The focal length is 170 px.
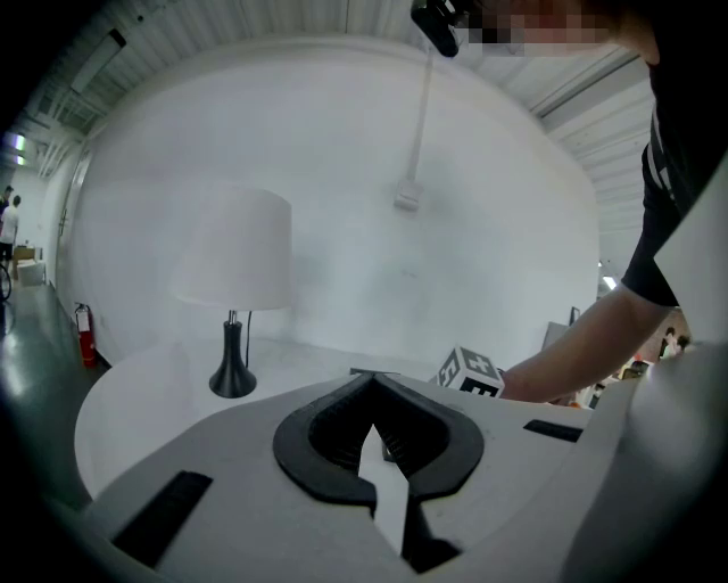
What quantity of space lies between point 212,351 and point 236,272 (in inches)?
13.34

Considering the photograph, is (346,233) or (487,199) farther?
(487,199)

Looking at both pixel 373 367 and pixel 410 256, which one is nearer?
pixel 373 367

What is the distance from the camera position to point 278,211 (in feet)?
0.766

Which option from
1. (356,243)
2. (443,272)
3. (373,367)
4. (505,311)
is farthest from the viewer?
(505,311)

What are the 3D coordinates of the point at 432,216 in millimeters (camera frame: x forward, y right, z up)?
(580, 235, 266)

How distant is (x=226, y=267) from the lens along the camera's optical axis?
0.588 ft

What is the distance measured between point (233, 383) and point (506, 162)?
1.307 metres

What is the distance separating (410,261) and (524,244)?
2.061 ft

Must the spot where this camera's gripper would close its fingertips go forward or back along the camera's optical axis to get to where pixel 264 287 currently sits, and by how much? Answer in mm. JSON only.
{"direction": "forward", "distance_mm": 108}

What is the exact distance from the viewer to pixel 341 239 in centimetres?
54.8

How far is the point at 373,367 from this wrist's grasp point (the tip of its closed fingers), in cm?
44.0

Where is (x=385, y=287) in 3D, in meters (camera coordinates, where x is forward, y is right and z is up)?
(0.579, 0.057, 0.007)

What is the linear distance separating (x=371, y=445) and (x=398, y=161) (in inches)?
31.92

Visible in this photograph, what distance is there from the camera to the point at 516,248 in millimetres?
643

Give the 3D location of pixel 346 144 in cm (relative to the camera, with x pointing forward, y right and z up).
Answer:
(51.7, -8.0, 53.3)

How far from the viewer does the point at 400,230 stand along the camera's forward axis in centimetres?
57.0

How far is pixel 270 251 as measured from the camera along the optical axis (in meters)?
0.227

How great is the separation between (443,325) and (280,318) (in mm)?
588

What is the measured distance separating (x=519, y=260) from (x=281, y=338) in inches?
41.59

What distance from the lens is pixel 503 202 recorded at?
2.021 feet

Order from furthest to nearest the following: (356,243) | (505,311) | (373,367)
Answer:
(505,311) → (356,243) → (373,367)

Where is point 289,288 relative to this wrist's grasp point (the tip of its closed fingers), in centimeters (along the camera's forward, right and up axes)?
(16.1, -13.8, 5.5)

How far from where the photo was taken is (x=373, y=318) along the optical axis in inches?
22.93

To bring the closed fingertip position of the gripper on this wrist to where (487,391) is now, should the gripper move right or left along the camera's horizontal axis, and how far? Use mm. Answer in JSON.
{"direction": "right", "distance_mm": 136}

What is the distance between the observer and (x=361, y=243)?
55.7 cm

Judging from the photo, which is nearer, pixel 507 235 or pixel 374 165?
pixel 374 165
